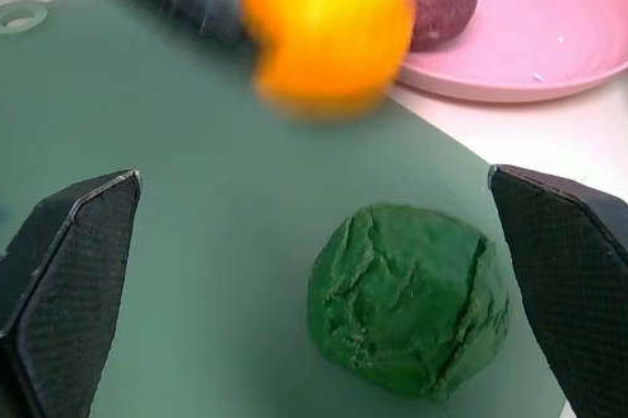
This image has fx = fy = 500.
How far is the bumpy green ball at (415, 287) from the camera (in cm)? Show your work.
Actual size ≈ 5.6 cm
Endpoints: (373, 383), (447, 215)
Size in the image = √((447 − 373)² + (383 − 215)²) = 184 px
Distance = focal length × actual size / size in the image = 500 × 5.6 / 184 = 15.2 cm
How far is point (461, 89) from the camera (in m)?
0.241
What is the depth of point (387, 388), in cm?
14.6
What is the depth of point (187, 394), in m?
0.156
